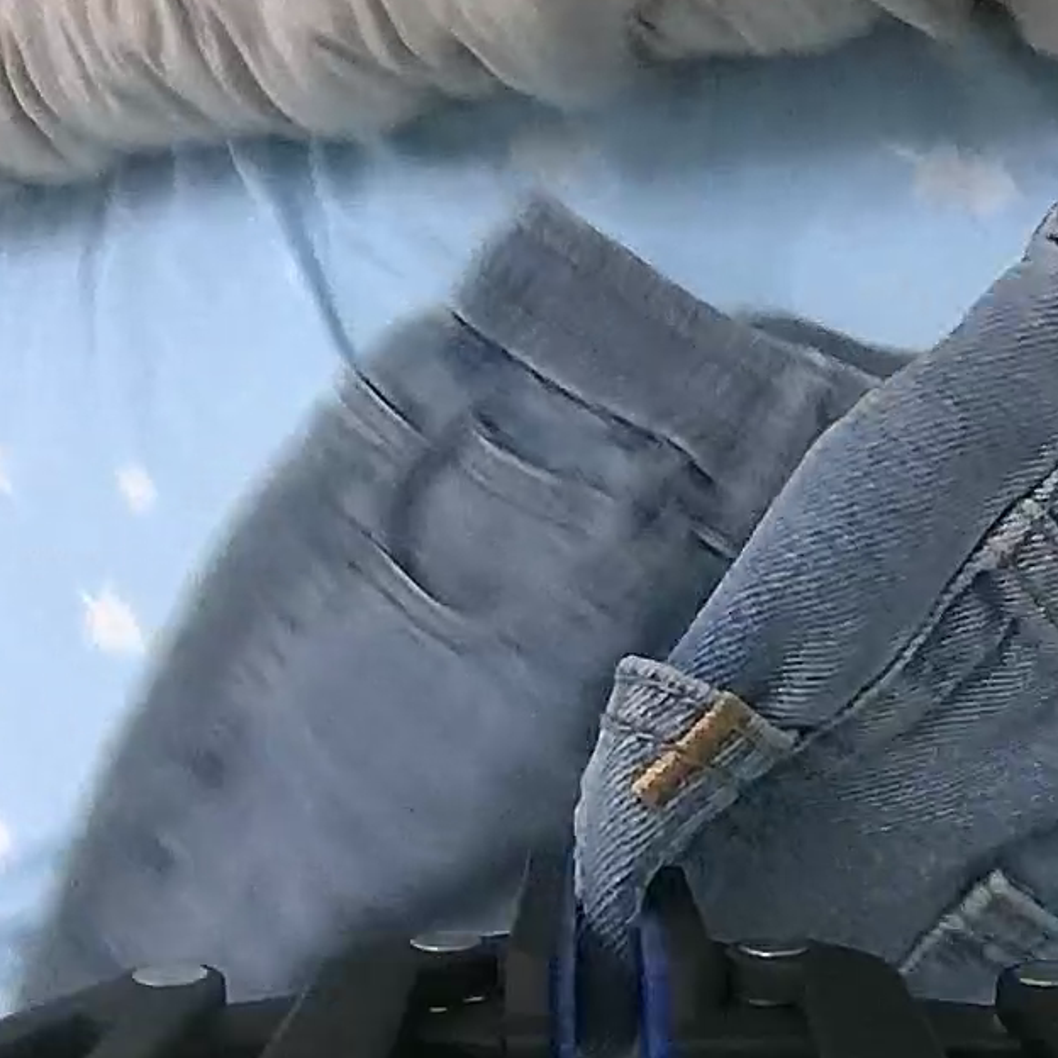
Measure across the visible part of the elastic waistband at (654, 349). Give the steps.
Actual size ≈ 3.9 cm
Edges: (613, 415), (690, 293)
Size in pixels = sqrt((690 - 613)^2 + (415 - 293)^2) = 144 px
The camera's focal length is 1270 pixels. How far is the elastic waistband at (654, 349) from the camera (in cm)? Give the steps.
Distance = focal length * actual size / size in pixels = 1270 * 3.9 / 144 = 34.4 cm
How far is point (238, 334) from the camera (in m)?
0.460
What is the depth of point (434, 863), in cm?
31.3
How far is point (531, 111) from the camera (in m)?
0.422
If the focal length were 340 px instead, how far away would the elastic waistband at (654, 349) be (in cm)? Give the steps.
Distance = focal length * actual size / size in pixels = 340 * 3.9 / 144 = 9.2 cm
